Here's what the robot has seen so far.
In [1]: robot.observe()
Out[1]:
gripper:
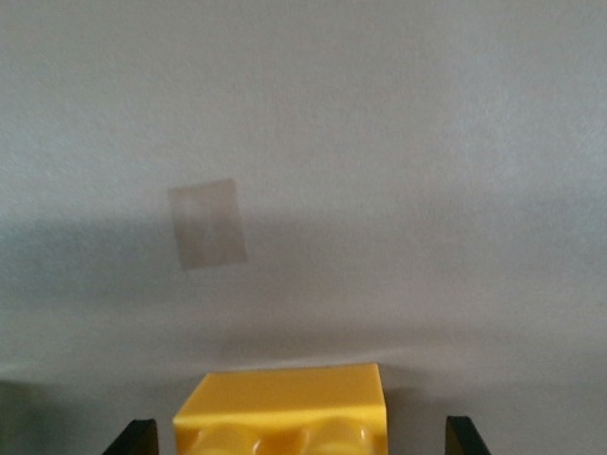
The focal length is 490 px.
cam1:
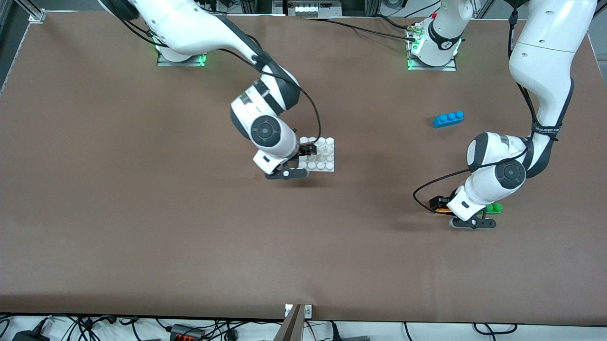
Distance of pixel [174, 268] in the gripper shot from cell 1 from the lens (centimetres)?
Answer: 17.5
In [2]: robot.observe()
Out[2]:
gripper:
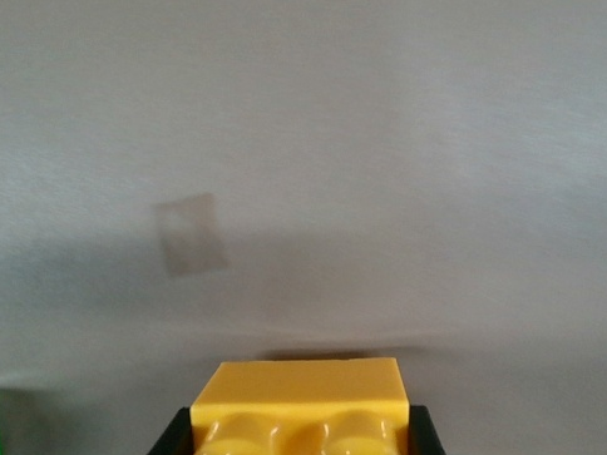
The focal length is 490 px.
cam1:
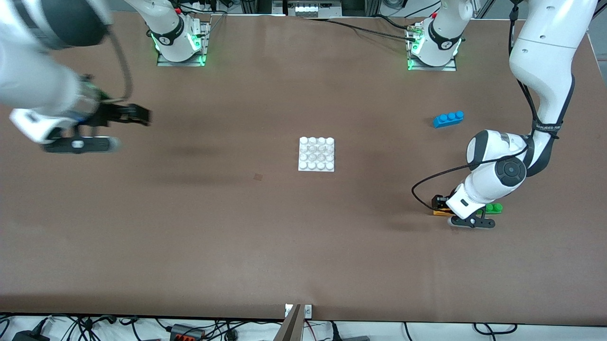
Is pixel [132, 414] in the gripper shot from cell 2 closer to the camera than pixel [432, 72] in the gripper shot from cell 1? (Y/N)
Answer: N.
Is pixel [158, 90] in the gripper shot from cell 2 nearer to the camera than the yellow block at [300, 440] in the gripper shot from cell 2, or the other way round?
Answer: yellow block at [300, 440] in the gripper shot from cell 2
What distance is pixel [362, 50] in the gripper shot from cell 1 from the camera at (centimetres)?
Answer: 16.7
